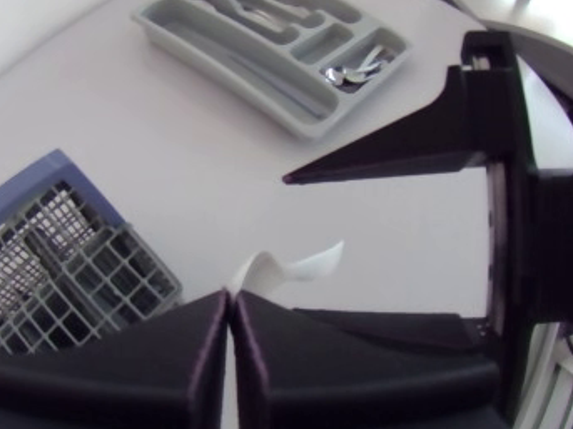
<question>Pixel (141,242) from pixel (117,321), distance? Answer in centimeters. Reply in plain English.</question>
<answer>My estimate is 5.7 centimeters.</answer>
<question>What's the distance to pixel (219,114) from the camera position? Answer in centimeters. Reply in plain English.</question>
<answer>I'd say 47.1 centimeters.</answer>
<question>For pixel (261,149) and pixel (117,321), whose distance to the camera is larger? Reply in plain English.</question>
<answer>The more distant is pixel (261,149).</answer>
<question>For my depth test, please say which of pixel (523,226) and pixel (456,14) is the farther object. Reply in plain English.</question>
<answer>I think pixel (456,14).</answer>
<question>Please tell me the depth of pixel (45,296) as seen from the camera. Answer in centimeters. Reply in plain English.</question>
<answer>The depth is 22.2 centimeters.</answer>
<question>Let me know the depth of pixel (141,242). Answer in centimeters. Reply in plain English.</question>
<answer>The depth is 24.8 centimeters.</answer>
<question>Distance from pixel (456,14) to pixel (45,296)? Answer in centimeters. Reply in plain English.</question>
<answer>Around 86.3 centimeters, point to point.</answer>
